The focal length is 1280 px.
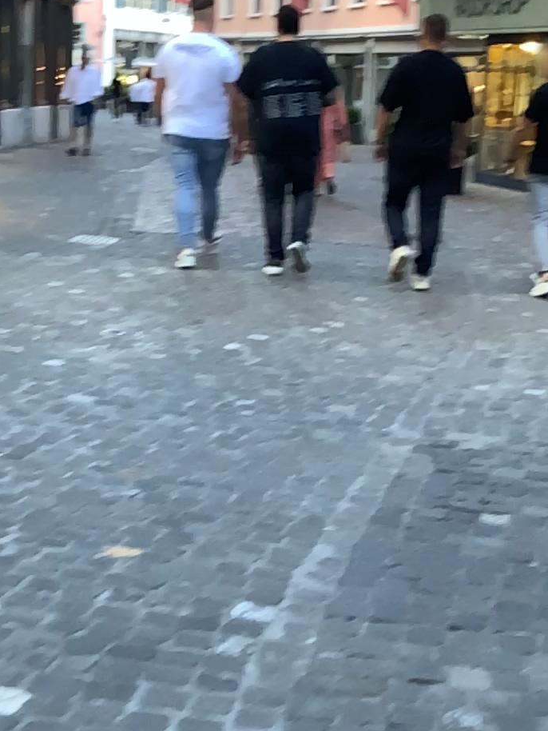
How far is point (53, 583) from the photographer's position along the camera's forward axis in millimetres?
3234

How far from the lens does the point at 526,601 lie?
3.25 metres

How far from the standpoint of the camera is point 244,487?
4.11 meters

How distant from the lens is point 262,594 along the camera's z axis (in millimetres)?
3246

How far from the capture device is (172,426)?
473 cm

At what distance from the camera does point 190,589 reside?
3.26 meters

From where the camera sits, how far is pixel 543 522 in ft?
12.6
